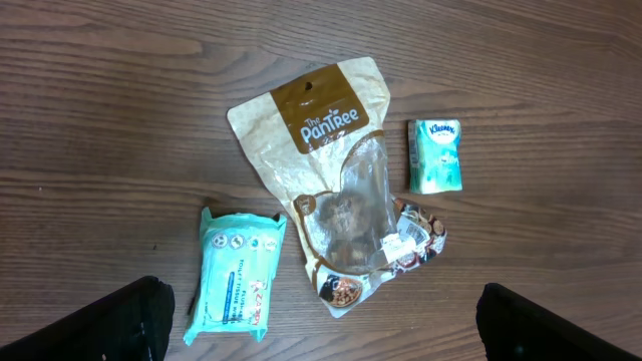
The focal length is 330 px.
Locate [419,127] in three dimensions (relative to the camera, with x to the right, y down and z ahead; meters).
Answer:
(0.096, -0.053, 0.322)

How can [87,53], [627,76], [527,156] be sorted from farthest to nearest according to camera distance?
[627,76], [527,156], [87,53]

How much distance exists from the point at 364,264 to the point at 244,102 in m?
0.19

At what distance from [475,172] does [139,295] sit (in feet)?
1.24

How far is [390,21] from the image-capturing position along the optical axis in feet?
1.06

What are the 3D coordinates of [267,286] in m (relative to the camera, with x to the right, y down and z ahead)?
(-0.052, 0.099, 0.308)

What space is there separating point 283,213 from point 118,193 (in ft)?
0.48

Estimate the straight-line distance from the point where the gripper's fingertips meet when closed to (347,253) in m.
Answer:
0.23

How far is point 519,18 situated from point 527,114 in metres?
0.11

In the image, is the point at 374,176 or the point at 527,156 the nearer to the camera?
the point at 374,176

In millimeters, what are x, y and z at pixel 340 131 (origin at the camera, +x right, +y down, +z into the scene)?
(16, -44, 287)

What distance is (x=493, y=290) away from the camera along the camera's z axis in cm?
8.9

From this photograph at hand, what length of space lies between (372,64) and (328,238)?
0.17 m

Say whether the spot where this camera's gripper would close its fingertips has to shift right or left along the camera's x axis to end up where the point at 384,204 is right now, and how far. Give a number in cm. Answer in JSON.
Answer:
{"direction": "right", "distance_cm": 6.0}

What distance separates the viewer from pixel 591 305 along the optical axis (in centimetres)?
47.5

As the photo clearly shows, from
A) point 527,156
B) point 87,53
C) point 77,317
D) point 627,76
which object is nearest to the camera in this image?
point 77,317

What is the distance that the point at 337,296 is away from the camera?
31.9 centimetres

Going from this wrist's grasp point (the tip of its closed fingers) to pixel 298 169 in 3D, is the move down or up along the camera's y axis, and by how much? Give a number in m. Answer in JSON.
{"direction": "up", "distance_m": 0.044}

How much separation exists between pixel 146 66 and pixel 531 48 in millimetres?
410

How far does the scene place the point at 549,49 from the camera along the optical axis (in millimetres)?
385

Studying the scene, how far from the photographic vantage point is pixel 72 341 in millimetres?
62

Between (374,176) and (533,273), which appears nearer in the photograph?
(374,176)

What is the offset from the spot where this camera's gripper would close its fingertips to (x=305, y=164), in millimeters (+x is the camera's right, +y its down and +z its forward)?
(-14, -48, 198)

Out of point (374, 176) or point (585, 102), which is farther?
point (585, 102)

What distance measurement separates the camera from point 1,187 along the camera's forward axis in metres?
0.26

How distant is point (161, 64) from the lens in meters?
0.27

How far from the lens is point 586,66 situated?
0.41m
